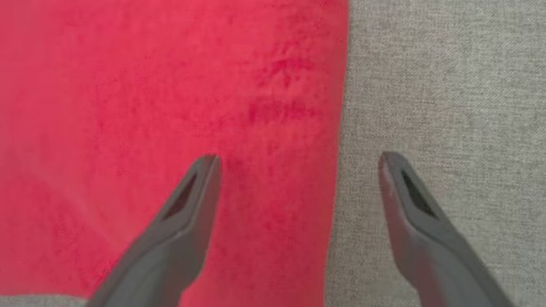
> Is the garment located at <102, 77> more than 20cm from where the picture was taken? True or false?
false
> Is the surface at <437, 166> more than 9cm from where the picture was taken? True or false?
true
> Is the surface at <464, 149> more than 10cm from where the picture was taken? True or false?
true
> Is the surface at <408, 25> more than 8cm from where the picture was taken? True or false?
true
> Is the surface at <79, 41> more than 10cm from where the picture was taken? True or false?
true
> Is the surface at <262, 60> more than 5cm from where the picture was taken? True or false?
true
